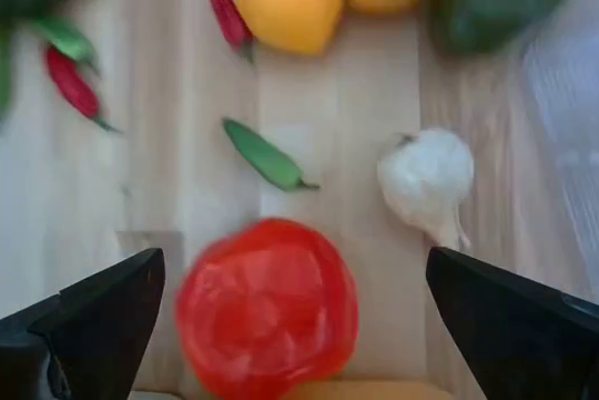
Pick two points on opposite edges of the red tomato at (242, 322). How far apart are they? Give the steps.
Actual span ≈ 7.7 cm
Endpoints: (184, 351), (348, 272)
Apparent span = √((348 − 184)² + (351 − 272)²) = 182 px
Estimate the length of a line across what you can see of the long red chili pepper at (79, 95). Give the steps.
Actual span ≈ 5.4 cm
Endpoints: (48, 47), (97, 123)
Apparent span = √((97 − 48)² + (123 − 47)²) = 90 px
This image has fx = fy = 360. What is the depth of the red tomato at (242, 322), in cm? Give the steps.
Depth = focal length × actual span ÷ apparent span = 360 × 7.7 ÷ 182 = 15.2 cm
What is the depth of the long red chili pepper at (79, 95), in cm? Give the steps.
Depth = focal length × actual span ÷ apparent span = 360 × 5.4 ÷ 90 = 21.6 cm
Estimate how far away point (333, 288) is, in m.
0.147
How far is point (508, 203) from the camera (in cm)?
18.7
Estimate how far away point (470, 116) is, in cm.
19.0
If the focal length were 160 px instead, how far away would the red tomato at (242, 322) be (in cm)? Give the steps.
Depth = focal length × actual span ÷ apparent span = 160 × 7.7 ÷ 182 = 6.8 cm
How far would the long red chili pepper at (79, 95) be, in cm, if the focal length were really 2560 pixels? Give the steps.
Depth = focal length × actual span ÷ apparent span = 2560 × 5.4 ÷ 90 = 153.6 cm
